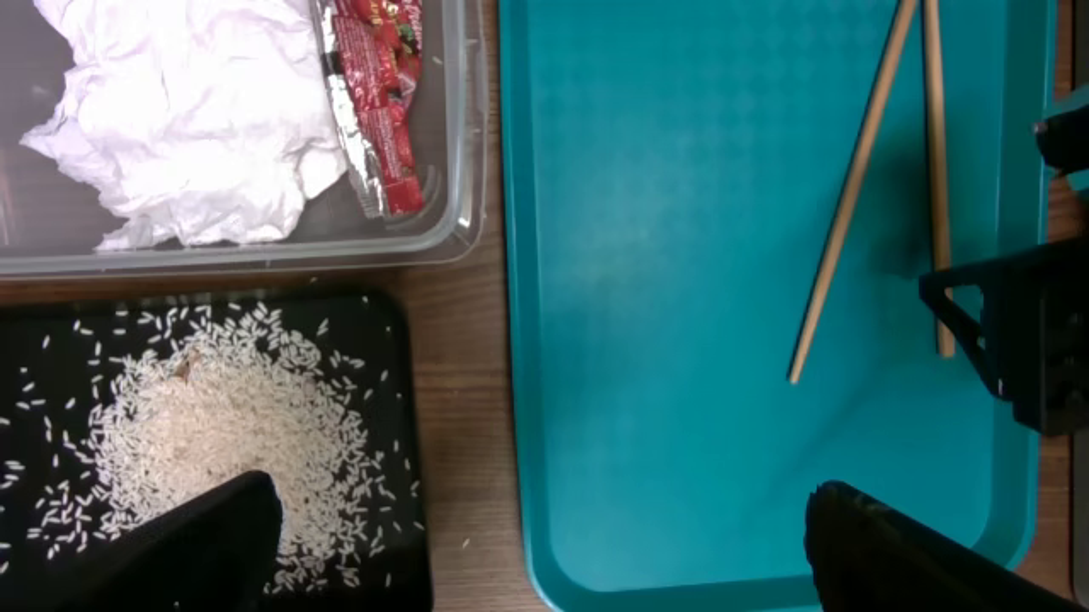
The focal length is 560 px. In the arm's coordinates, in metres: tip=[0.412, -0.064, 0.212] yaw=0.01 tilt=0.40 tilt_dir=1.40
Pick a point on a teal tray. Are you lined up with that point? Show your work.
Teal tray: at (686, 104)
Going straight down, the gripper lands at: (514, 347)
Gap right in the picture ≈ 0.093 m
Gap up in the picture ≈ 0.134 m
Picture right, in the arm's axes = (cos(yaw), sin(yaw)) = (cos(0.01), sin(0.01)) = (1.000, 0.010)
Picture up, in the arm's axes = (-sin(yaw), cos(yaw)) = (-0.010, 1.000)
Move = gap right × picture right + gap up × picture up = 0.093 × (1.000, 0.010) + 0.134 × (-0.010, 1.000) = (0.092, 0.135) m
New position = tip + move = (0.412, -0.064) + (0.092, 0.135) = (0.504, 0.071) m
Length of the move = √(0.092² + 0.135²) = 0.163 m
Lined up (within 0.02 m)? 0.163 ≥ 0.02, so no
